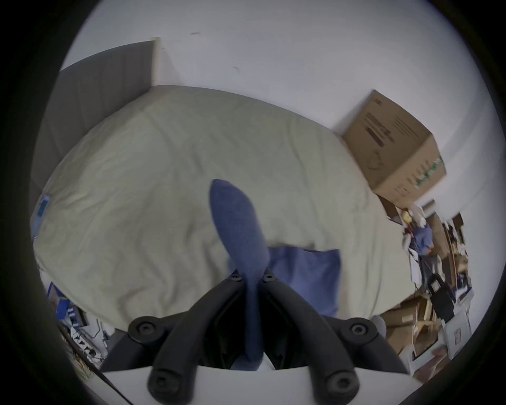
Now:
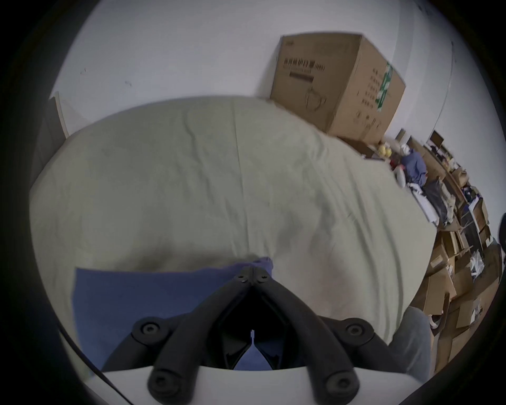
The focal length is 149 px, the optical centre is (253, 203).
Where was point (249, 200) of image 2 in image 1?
[331, 226]
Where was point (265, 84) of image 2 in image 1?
[343, 123]
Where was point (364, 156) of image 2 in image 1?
[388, 217]
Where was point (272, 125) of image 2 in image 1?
[343, 173]
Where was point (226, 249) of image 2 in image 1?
[322, 246]
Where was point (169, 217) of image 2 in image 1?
[299, 221]
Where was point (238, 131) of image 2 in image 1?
[326, 172]
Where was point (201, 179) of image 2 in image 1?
[312, 204]
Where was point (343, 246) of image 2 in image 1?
[360, 264]
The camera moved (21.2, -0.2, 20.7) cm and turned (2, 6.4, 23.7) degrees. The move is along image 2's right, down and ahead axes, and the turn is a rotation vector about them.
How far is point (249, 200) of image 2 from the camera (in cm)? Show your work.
In image 1: (331, 226)
Lens distortion: too large to triangulate
Depth by eye ≈ 23.3 cm
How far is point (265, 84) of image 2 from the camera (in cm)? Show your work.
In image 1: (343, 123)
Lens distortion: too large to triangulate
Depth by eye ≈ 81.0 cm
